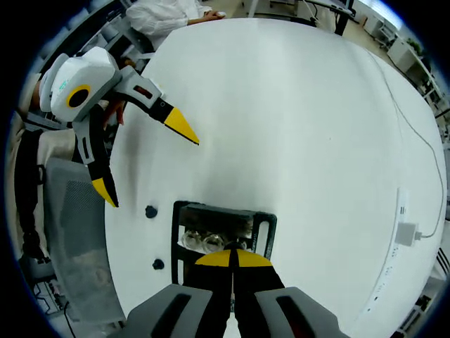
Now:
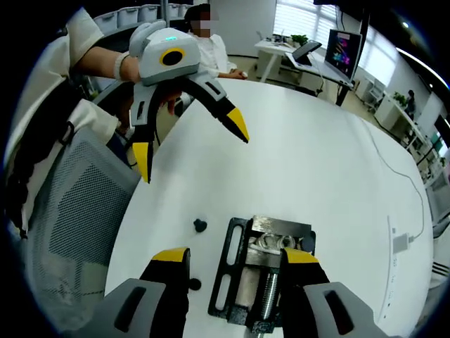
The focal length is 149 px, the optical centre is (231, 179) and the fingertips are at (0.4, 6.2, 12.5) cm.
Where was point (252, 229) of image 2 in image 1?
[180, 223]
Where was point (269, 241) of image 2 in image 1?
[193, 240]
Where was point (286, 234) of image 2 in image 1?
[216, 231]
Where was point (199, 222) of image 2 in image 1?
[150, 209]
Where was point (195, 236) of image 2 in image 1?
[150, 222]
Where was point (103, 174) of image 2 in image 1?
[80, 181]
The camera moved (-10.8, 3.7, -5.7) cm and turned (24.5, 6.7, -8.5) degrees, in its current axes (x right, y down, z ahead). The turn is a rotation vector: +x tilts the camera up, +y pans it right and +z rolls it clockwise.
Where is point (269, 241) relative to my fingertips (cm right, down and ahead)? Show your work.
Match in image 1: (193, 240)
Lens distortion: small
Corrected for the turn = (193, 240) rotated by (-24.5, -6.7, 8.5) degrees = (138, 332)
Shift in x = 138 - 269 = -131 px
Pixels from centre = 138 - 231 = -93 px
Depth = (focal length × move right - pixels from centre × move ahead) / shift = (149 × (-10.8) - (-93) × (-5.7)) / (-131) = (-1609.2 - 530.1) / (-131) = -2139.3 / (-131) = 16.3 cm
Right of the camera ≈ 4.5 cm
Down from the camera ≈ 7.4 cm
Offset = (right, down, depth) - fingertips = (4.5, 7.4, 16.3) - (0.4, 6.2, 12.5) = (4.1, 1.2, 3.8) cm
Between the fingers? no
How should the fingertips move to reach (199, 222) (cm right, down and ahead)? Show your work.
Match in image 1: (150, 209)
Lens distortion: too large to triangulate
Depth by eye ≈ 20.1 cm
Right of the camera ≈ -4.6 cm
Down from the camera ≈ 6.1 cm
Offset = (right, down, depth) - fingertips = (-4.6, 6.1, 20.1) - (0.4, 6.2, 12.5) = (-5.0, -0.1, 7.6) cm
Between the fingers? no
